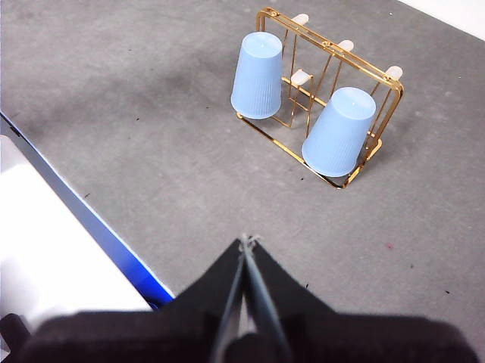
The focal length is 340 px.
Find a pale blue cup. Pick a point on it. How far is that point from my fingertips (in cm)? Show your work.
Where the fingertips would meet: at (251, 262), depth ≈ 12.3 cm
Pale blue cup: at (256, 90), depth ≈ 49.0 cm
Forward = object depth - fingertip depth = 49.0 - 12.3 = 36.7 cm
Right of the fingertips ≈ 1.0 cm
Down from the fingertips ≈ -15.9 cm
Straight-line distance = √(forward² + right² + down²) = √(36.7² + 1.0² + (-15.9)²) = 40.0 cm
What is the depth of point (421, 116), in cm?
60.1
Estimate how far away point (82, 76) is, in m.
0.627
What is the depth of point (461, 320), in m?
0.436
